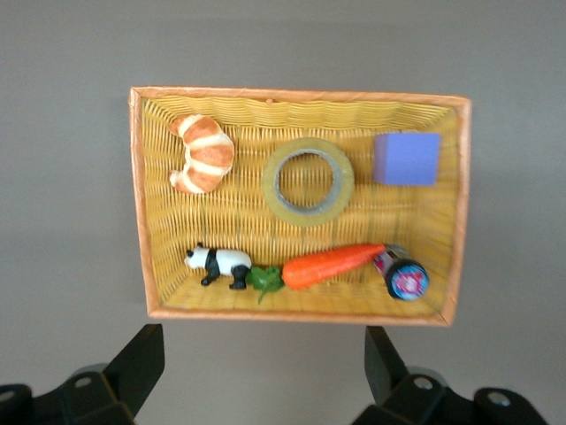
### the point at <281, 162> or the point at <468, 242> nearer to camera
The point at <281, 162> is in front.

### Give me the direct distance from the point at <228, 413> to the point at <194, 354>.
~11.2 cm

### Okay, the point at <228, 413> versus the point at <462, 182>: which one's closer to the camera?
Closer: the point at <462, 182>

### Tell me the distance between the camera and the point at <455, 328>.
The depth is 51.2 cm.

### Give me the direct distance from the point at <281, 162> to the point at <462, 182>.
roughly 21.9 cm

### Please tell me the depth of the point at <194, 354> as seen from the camera.
51.9 cm.

### Find the distance between the point at <161, 410> and the camera.
53.5 cm.

### Estimate the real-world distance between the point at <161, 410> and the point at <455, 328>.
approx 47.1 cm

